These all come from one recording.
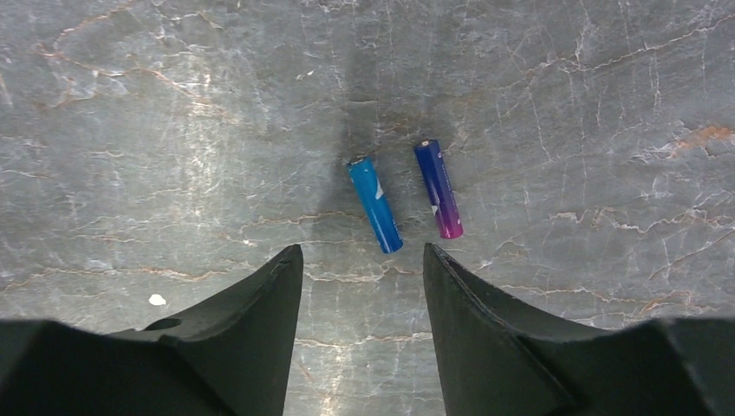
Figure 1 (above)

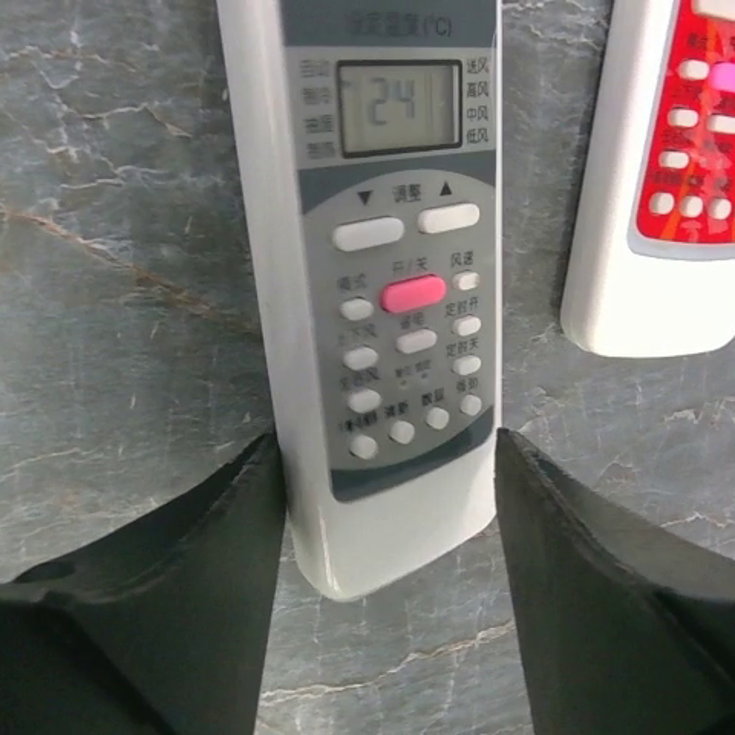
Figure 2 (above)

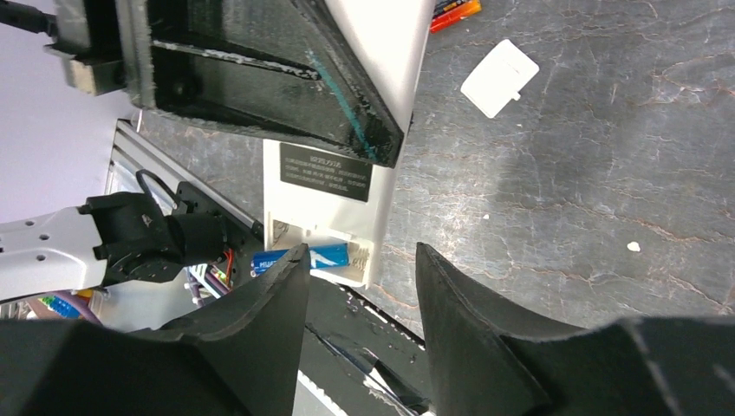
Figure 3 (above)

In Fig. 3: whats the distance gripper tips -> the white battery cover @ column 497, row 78 Around 20.5 cm to the white battery cover @ column 497, row 78.
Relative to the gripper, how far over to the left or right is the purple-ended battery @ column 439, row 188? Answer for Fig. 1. 3.2 cm to the right to line up with the purple-ended battery @ column 439, row 188.
